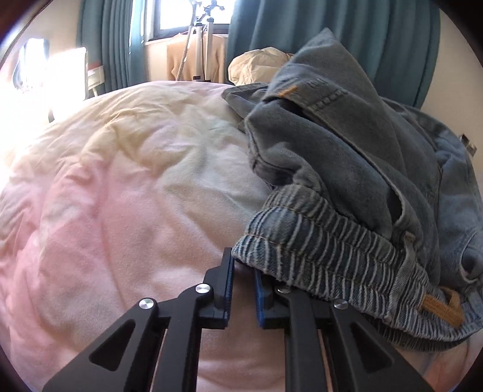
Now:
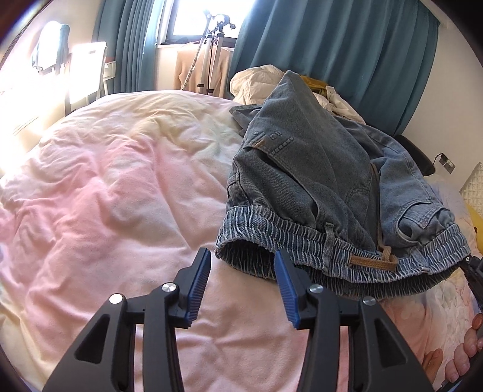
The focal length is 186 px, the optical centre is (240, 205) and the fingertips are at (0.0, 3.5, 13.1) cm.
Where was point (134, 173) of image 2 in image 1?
[63, 233]
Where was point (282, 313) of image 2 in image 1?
out of view
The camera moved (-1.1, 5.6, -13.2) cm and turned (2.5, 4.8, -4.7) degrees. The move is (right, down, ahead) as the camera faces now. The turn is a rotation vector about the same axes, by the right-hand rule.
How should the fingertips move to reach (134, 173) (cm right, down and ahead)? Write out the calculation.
Same point in image 1: (63, 233)
Lens distortion: too large to triangulate
Estimated depth ≈ 21.6 cm
Right of the camera ≈ -14.2 cm
Down from the camera ≈ -4.3 cm
From the fingertips = (right, down, depth) - fingertips = (-14.2, -4.3, 21.6) - (0.0, 3.5, 13.1) = (-14.2, -7.8, 8.5) cm
Between the fingers? no
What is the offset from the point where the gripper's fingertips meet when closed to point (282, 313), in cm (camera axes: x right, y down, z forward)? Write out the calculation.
Same point in image 1: out of view, so can't triangulate
Estimated depth ≈ 15.1 cm
Right of the camera ≈ 4.0 cm
Down from the camera ≈ 10.2 cm
From the fingertips = (right, down, depth) - fingertips = (4.0, 10.2, 15.1) - (0.0, 3.5, 13.1) = (4.0, 6.7, 2.0) cm
Between the fingers? no
